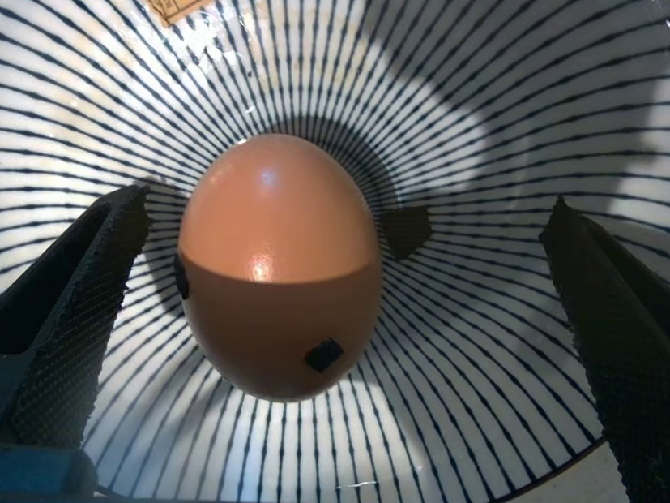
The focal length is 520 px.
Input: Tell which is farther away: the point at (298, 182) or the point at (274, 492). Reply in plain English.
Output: Ranking the point at (298, 182) and the point at (274, 492) by depth, the farther comes out as the point at (274, 492).
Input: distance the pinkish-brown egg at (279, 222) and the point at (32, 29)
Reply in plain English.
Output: The distance from the pinkish-brown egg at (279, 222) to the point at (32, 29) is 68 millimetres.
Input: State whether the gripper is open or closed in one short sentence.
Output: The gripper is open.
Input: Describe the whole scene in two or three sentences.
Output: A brown egg with small dark patches on it sits in a white dish with dark blue lines radiating outward. Dark, textured gripper fingers are visible at the left and right, and a shadow covers the lower part of the egg. Part of a small tan item shows at the top edge.
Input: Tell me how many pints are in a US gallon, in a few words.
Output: 8 pints
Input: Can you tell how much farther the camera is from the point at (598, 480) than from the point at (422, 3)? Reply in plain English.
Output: The depth gap between the point at (422, 3) and the farther point at (598, 480) is 77 millimetres.
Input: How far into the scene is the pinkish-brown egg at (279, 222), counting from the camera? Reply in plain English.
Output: The estimated depth of the pinkish-brown egg at (279, 222) from the camera is 97 millimetres.
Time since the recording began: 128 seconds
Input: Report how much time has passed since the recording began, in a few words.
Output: 128 seconds
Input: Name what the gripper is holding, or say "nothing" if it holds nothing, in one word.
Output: Nothing
